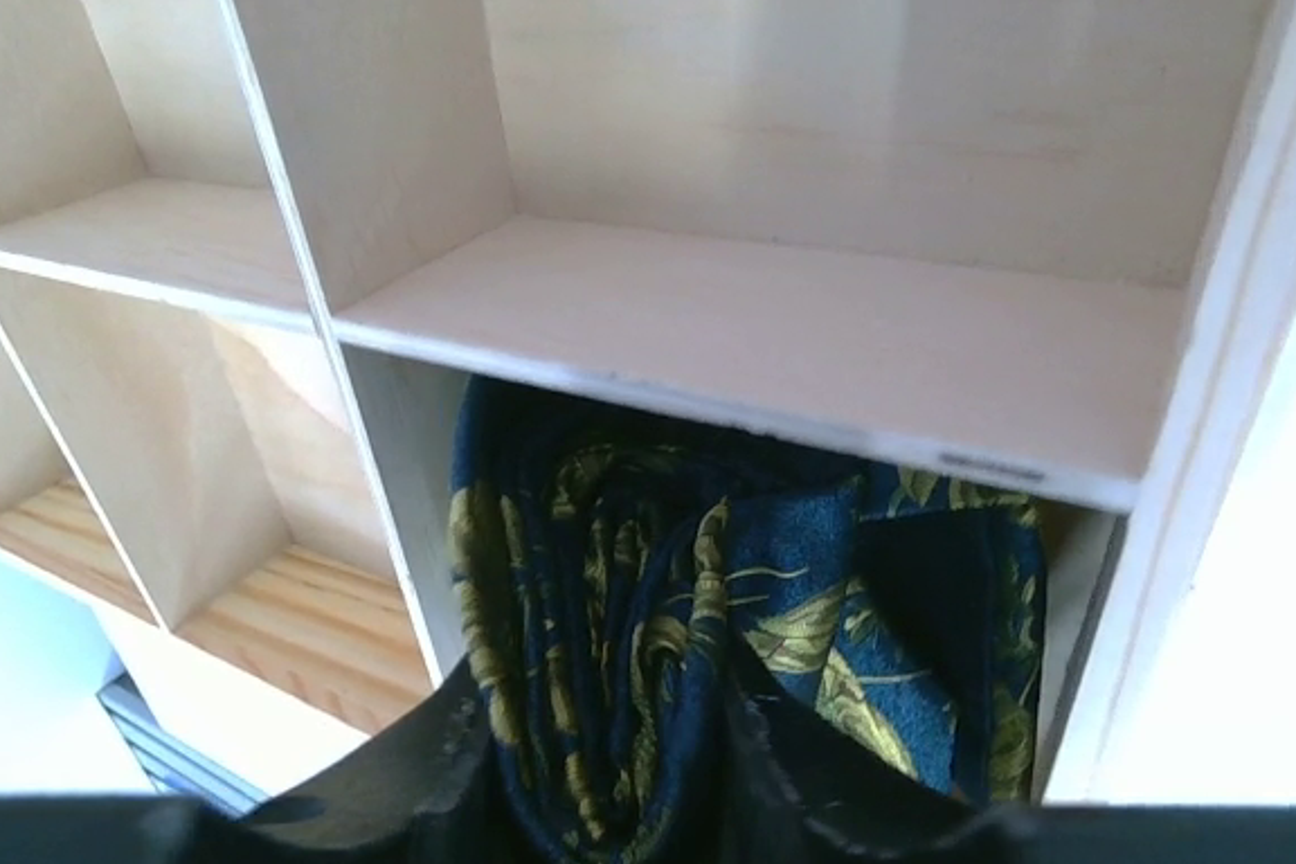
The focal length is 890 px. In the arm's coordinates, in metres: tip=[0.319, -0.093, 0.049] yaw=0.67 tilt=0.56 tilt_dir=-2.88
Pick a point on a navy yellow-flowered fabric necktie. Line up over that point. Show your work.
Navy yellow-flowered fabric necktie: pixel (631, 545)
Spot straight below the gripper: (708, 533)
Gap right in the picture ≈ 0.003 m
Gap up in the picture ≈ 0.023 m
Picture right, in the arm's axes = (cos(yaw), sin(yaw)) = (cos(0.67), sin(0.67)) = (0.784, 0.621)
Picture up, in the arm's axes = (-sin(yaw), cos(yaw)) = (-0.621, 0.784)
Move = gap right × picture right + gap up × picture up = 0.003 × (0.784, 0.621) + 0.023 × (-0.621, 0.784) = (-0.012, 0.020) m
New position = tip + move = (0.319, -0.093) + (-0.012, 0.020) = (0.307, -0.073) m
Distance to move = √((-0.012)² + 0.020²) = 0.023 m
Lined up before moving (within 0.02 m)? 0.023 ≥ 0.02, so no
